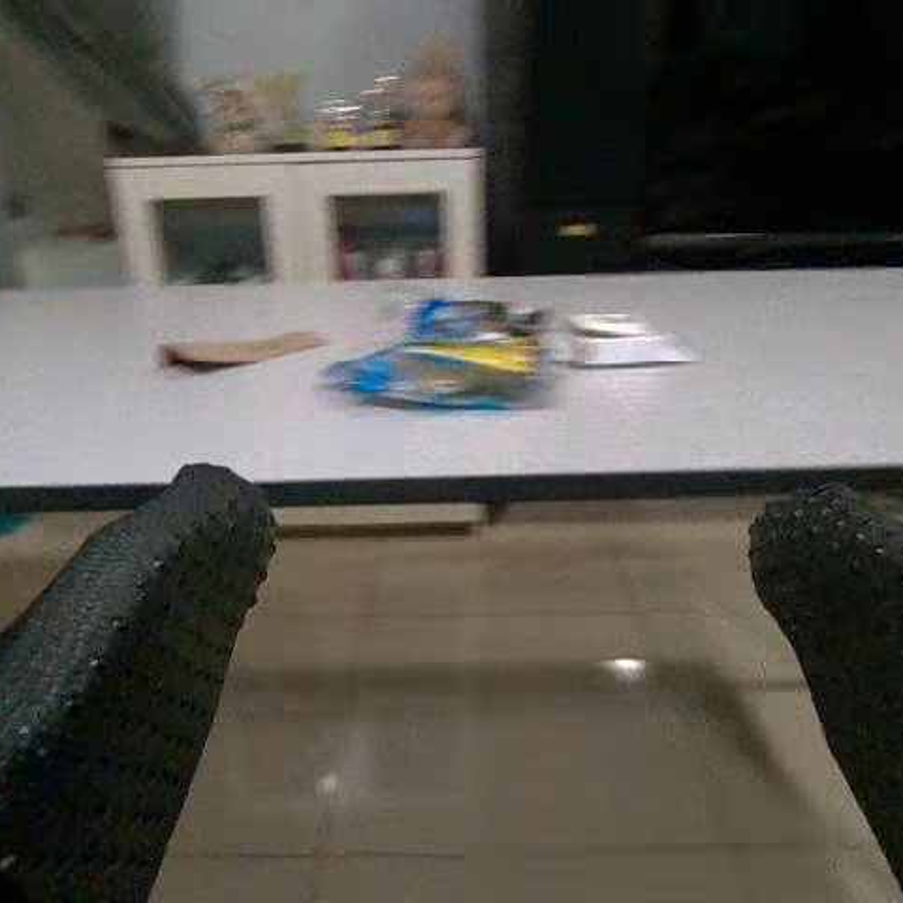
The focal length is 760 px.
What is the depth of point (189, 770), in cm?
7.9
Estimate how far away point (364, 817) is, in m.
0.98
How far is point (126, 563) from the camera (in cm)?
7.0
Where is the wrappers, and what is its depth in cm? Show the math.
Location: (444, 364)
Endpoints: (365, 354), (548, 354)
Apparent span = 548 − 365 = 183 px
True span ≈ 13.5 cm
Depth = focal length × true span / apparent span = 760 × 13.5 / 183 = 56.1 cm
